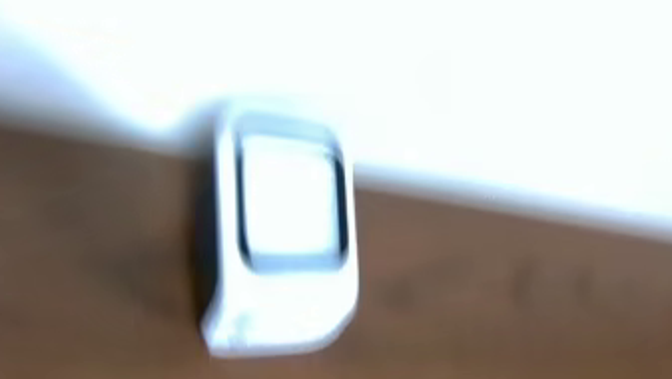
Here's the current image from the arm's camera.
Comparing how far the spot at pixel 411,320 and the scanner near 280,228 are from the camera, the farther is the spot at pixel 411,320.
From the viewpoint of this photo, the spot at pixel 166,206 is 403 mm away.
The segment joining the spot at pixel 411,320 and the scanner near 280,228 has a length of 148 mm.
The distance from the camera to the spot at pixel 611,106 is 489 mm.
The spot at pixel 661,246 is farther from the camera than the spot at pixel 487,230 by 127 mm.
The segment joining the spot at pixel 611,106 and the spot at pixel 166,206 has a length of 334 mm.
